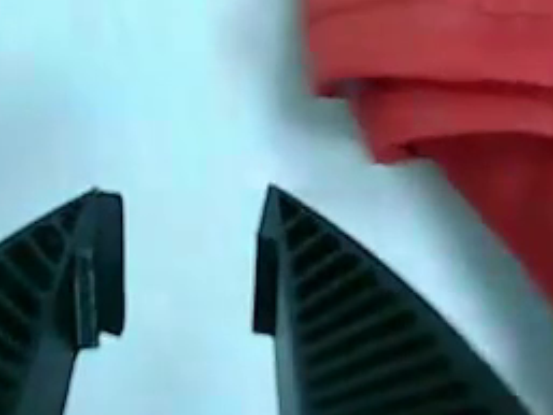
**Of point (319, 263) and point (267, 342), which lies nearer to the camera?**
point (319, 263)

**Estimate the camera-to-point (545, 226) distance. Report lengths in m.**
0.174 m

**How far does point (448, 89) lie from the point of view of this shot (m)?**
0.162 m

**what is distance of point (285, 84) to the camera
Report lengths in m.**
0.184 m

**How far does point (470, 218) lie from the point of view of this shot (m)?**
0.186 m

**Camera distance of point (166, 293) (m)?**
0.197 m

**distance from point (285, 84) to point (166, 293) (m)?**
0.049 m

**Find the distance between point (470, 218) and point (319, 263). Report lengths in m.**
0.076 m

